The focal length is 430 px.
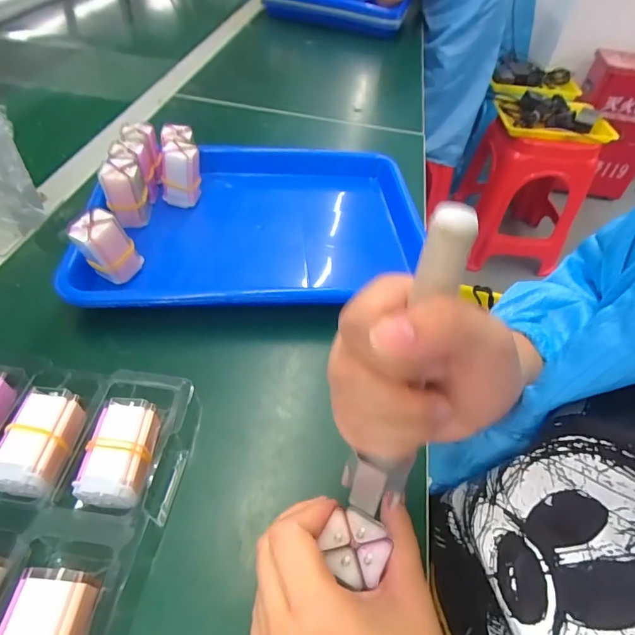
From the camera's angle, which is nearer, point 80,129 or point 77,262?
point 77,262

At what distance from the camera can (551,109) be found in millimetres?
1283

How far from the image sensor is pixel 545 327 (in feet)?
0.814

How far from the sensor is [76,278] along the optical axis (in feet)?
1.138

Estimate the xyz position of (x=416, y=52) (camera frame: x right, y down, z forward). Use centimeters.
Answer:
(24.5, -65.4, 105.6)

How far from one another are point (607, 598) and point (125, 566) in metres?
0.224

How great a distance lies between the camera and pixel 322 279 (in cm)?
41.6

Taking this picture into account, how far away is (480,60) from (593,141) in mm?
391

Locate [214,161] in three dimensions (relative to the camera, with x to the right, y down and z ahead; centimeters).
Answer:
(-12.1, -18.3, 50.2)

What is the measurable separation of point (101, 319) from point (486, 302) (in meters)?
0.603

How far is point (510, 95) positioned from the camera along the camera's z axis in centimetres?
139.6

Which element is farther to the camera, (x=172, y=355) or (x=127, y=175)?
(x=127, y=175)

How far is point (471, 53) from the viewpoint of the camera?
3.644 feet

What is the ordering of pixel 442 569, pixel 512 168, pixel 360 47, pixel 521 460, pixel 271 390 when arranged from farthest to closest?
1. pixel 512 168
2. pixel 360 47
3. pixel 271 390
4. pixel 442 569
5. pixel 521 460

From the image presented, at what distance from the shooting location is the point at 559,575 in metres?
0.183

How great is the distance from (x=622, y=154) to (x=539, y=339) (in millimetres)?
1989

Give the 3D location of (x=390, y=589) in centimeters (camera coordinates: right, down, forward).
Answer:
(3.5, 13.0, 20.3)

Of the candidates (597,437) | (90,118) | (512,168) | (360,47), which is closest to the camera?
(597,437)

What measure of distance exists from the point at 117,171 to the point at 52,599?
0.333 m

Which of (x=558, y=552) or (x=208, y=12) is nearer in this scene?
(x=558, y=552)

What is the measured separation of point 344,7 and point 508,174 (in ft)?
2.269

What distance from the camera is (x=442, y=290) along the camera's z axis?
156mm

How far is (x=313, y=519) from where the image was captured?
0.218 meters
